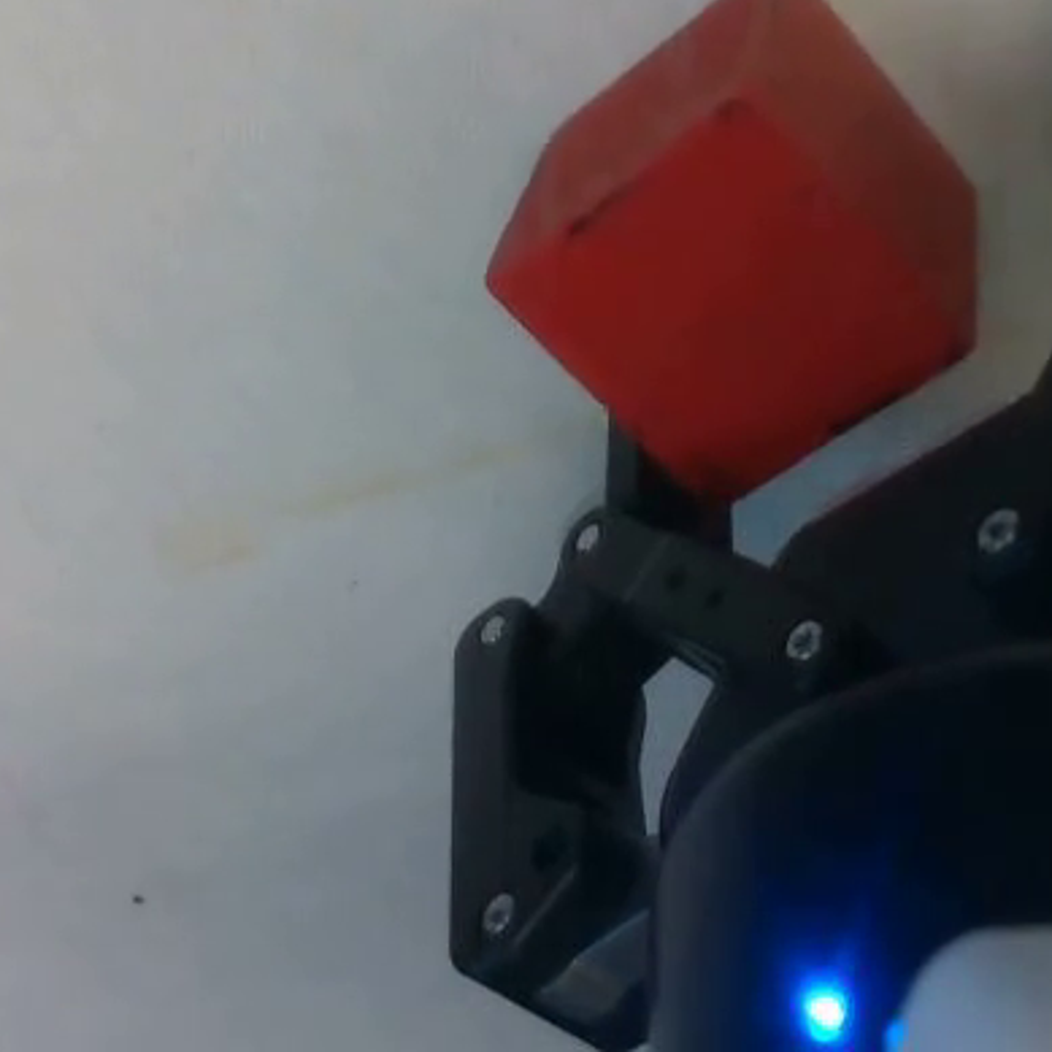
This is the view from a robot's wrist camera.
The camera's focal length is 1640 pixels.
**Teleop here, how wide is the red cube so I can set the jaws?
a) 1.9 centimetres
b) 3.5 centimetres
c) 6.5 centimetres
d) 11.9 centimetres**
c) 6.5 centimetres

**Say the depth of the red cube.
a) 21.6 centimetres
b) 39.8 centimetres**
a) 21.6 centimetres

